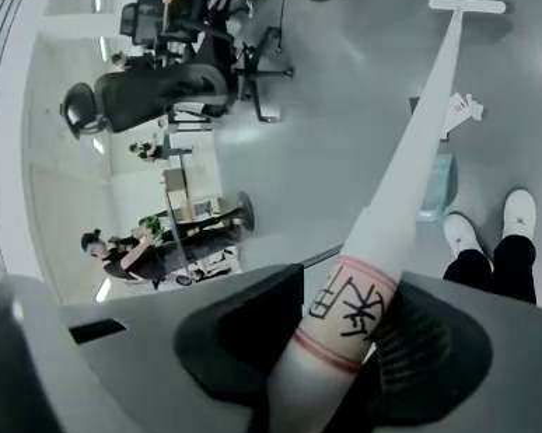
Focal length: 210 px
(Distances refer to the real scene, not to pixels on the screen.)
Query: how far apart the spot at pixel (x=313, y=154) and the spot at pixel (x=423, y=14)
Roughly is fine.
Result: 89cm
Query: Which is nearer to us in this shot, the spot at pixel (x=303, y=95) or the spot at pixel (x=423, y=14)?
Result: The spot at pixel (x=423, y=14)
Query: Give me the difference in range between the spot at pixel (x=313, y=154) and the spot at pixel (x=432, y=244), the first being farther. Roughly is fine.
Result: 46cm
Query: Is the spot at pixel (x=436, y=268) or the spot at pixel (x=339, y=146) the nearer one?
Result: The spot at pixel (x=436, y=268)
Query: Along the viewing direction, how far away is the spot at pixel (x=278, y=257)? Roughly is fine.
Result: 190cm
